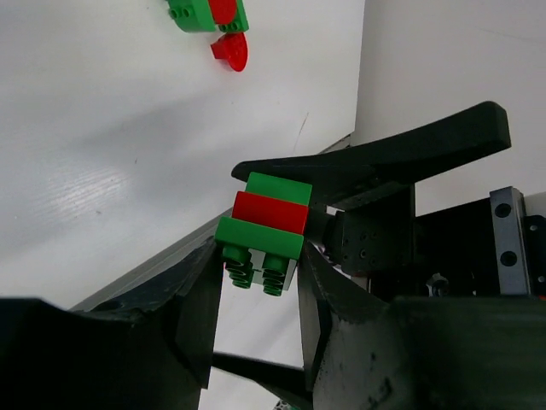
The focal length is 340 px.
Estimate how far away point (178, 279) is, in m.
0.09
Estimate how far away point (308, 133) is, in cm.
59.0
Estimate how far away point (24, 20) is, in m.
0.22
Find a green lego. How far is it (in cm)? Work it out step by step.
Position in the image: (192, 14)
Endpoints: (170, 16), (212, 16)
Size in pixels = 212 - 170 = 42 px
Real size ≈ 3.9 cm
Depth = focal length × real size / size in pixels = 340 × 3.9 / 42 = 31.6 cm
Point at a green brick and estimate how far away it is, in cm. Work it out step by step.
Position in the image: (260, 184)
Endpoints: (247, 180), (309, 195)
Size in pixels = √((309 - 247)² + (195 - 180)²) = 64 px
Real size ≈ 3.1 cm
Depth = focal length × real size / size in pixels = 340 × 3.1 / 64 = 16.5 cm
